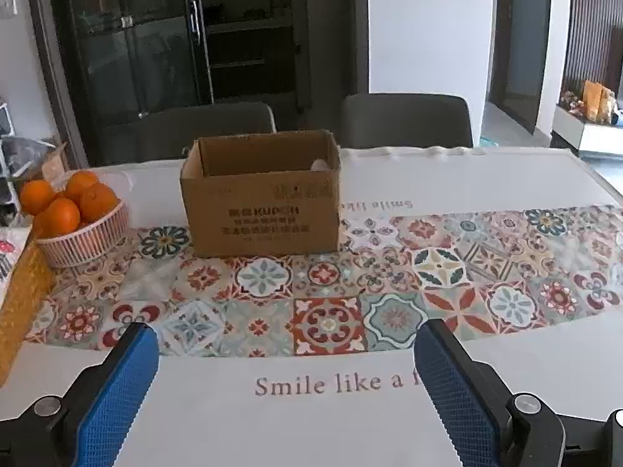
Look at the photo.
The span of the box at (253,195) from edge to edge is 0.227 m.
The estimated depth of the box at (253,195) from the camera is 0.555 m.
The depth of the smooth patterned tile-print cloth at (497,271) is 0.547 m.
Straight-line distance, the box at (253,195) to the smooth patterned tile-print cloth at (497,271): 0.401 m.
